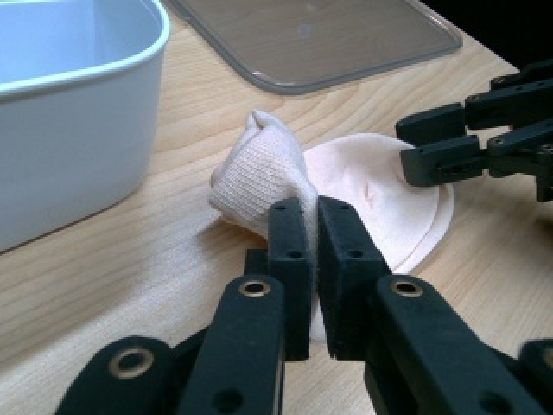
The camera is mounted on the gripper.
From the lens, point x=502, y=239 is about 24.2 centimeters away.
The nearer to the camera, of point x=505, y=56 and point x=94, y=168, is point x=94, y=168.
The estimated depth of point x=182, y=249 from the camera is 16.9 centimeters.
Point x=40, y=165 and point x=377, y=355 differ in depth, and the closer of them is point x=377, y=355.
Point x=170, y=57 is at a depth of 25.3 centimeters.
